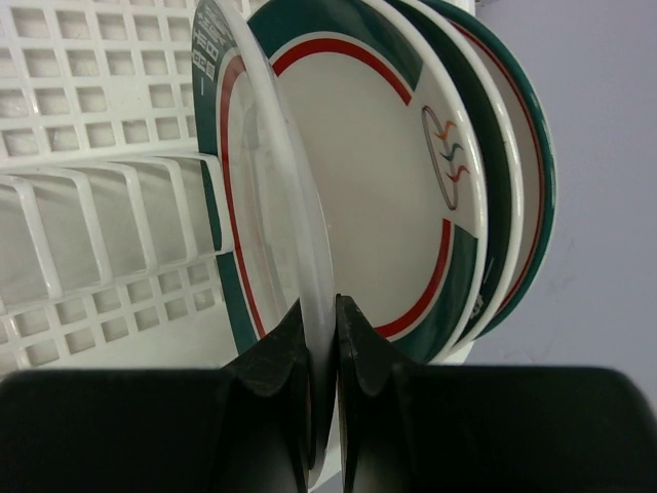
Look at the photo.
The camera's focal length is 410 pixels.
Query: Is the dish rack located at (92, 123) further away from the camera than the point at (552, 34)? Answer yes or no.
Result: No
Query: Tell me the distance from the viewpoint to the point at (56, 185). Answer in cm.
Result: 19.9 cm
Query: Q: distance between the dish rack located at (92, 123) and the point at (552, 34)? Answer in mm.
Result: 405 mm
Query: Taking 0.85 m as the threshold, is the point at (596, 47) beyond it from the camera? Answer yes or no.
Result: No
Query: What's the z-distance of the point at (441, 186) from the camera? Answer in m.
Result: 0.154 m
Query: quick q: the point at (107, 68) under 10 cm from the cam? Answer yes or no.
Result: No
